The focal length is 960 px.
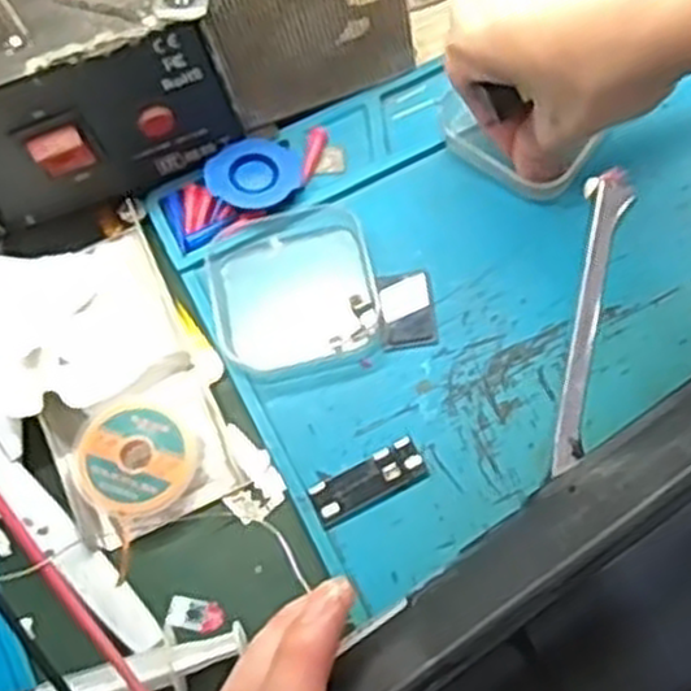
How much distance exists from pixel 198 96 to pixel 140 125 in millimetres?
24

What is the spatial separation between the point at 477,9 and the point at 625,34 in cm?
5.8

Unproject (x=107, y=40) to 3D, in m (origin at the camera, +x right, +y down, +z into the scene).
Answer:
(-0.079, -0.104, 0.355)

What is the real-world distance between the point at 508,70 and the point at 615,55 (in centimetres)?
4.4

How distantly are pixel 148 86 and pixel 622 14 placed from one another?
17.9cm

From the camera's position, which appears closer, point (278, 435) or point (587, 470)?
point (587, 470)

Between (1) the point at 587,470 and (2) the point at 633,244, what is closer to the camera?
(1) the point at 587,470

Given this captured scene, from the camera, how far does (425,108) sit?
0.423m

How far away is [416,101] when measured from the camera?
425 mm

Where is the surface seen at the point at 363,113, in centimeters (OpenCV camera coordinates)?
(1.0, -10.0, 42.7)

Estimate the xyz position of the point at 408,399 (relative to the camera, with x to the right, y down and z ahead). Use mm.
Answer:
(26, 21, 374)

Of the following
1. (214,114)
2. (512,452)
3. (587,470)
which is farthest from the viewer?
(214,114)

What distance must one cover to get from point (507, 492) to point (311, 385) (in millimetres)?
88

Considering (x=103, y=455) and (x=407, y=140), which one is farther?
(x=407, y=140)

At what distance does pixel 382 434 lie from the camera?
1.211 ft

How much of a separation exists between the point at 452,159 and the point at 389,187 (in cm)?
3.0

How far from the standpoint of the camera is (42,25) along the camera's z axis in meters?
0.361

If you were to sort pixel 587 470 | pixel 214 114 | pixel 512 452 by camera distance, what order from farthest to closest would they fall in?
1. pixel 214 114
2. pixel 512 452
3. pixel 587 470

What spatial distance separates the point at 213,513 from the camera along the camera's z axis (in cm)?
37.0

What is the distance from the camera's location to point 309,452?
0.371m

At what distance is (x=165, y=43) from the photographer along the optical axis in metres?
0.364

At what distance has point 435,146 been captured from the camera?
41.6 centimetres

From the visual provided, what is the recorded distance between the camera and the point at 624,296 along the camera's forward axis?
1.232ft
